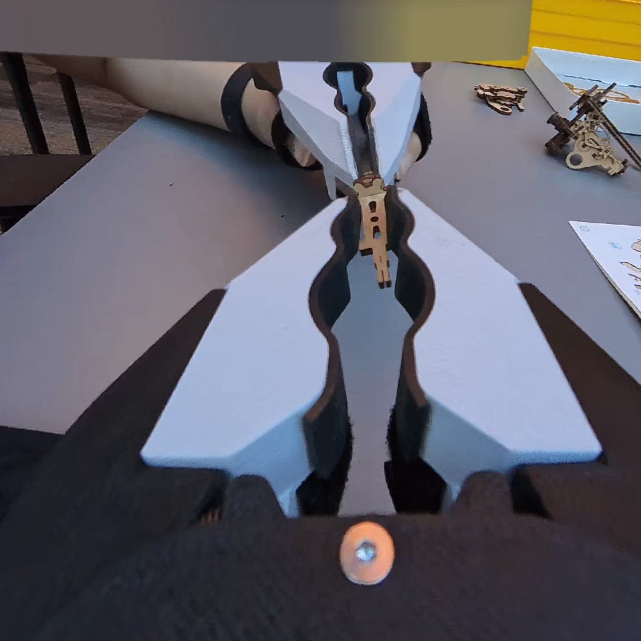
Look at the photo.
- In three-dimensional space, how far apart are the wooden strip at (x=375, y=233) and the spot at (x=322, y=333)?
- 66 mm
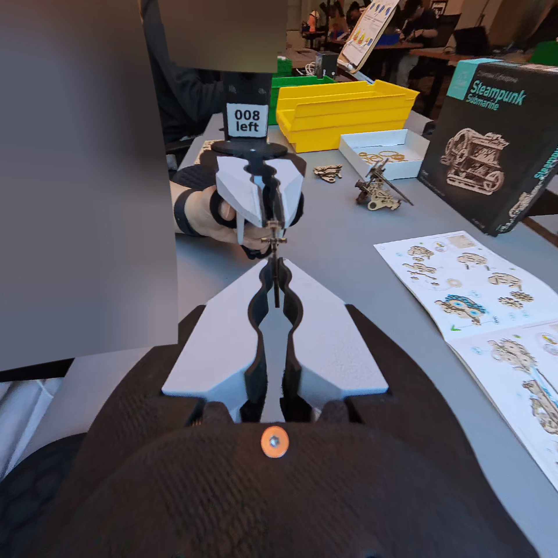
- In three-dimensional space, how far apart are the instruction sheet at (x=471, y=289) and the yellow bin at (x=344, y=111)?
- 470 mm
